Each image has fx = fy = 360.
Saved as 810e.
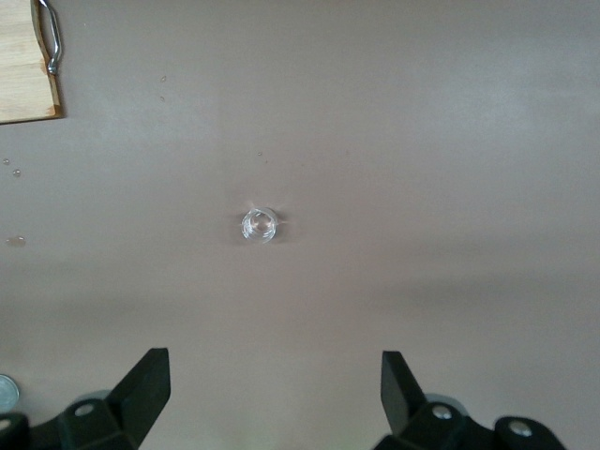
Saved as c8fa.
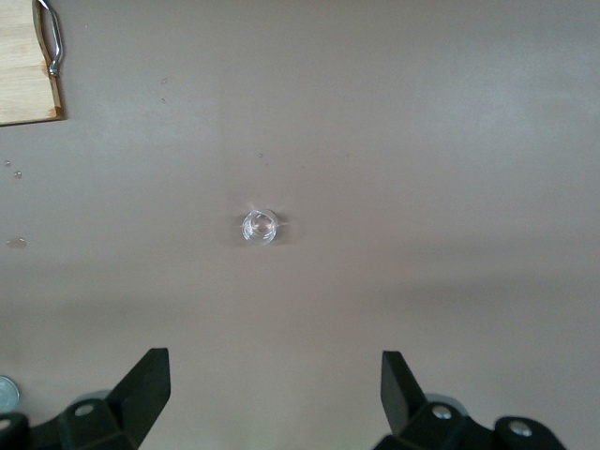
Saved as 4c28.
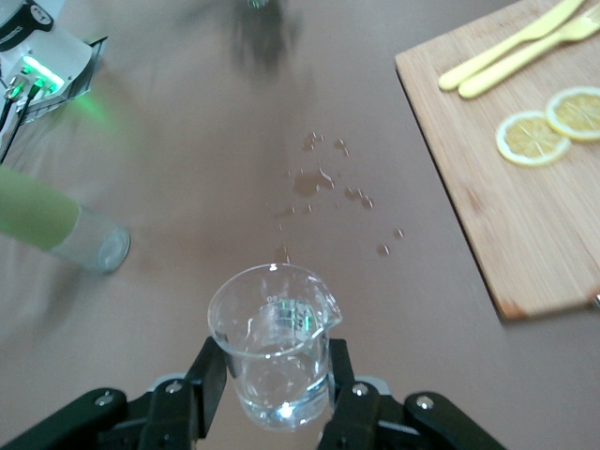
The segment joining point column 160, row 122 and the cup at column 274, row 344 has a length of 52.9 centimetres.
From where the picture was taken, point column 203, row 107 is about 57.6 centimetres away.
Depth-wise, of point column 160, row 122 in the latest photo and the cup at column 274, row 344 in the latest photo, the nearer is the cup at column 274, row 344 in the latest photo.
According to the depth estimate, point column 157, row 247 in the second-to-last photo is 58.1 centimetres from the camera.
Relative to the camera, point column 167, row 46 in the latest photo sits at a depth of 72.0 centimetres.
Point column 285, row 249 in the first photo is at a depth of 57.8 centimetres.
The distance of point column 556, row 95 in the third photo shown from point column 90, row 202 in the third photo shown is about 63.9 centimetres.
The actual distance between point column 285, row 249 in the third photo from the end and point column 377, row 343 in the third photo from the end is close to 22.1 centimetres.
